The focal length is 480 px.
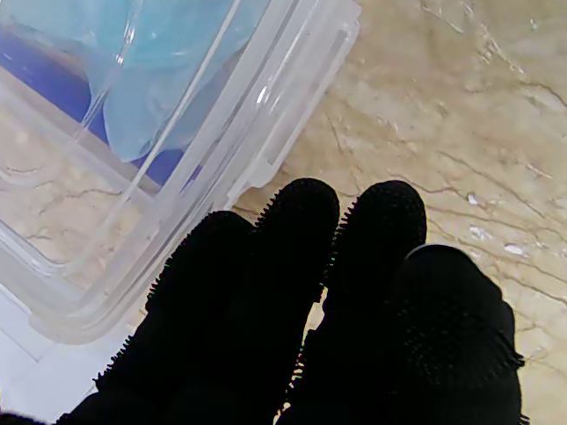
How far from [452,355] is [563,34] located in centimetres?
13.5

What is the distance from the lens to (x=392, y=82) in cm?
20.7

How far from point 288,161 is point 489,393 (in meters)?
0.178

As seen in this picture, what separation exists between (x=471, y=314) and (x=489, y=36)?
0.129 metres

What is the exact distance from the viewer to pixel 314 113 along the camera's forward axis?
227 mm

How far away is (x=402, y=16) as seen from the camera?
0.636 ft

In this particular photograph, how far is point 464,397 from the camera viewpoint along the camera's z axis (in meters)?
0.086

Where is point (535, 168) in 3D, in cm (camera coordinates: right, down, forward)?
(8.9, -1.6, 20.3)

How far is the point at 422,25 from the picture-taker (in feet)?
0.632

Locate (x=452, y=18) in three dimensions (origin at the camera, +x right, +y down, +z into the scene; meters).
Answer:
(0.056, -0.067, 0.189)

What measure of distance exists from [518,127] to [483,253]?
5.7 cm

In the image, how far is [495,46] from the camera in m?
0.188

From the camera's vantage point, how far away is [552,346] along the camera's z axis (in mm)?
239

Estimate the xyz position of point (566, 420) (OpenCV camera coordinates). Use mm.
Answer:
(127, 97, 255)

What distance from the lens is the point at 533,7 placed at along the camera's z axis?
0.179 meters

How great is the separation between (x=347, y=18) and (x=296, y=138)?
0.057m

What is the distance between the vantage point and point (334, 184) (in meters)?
0.242
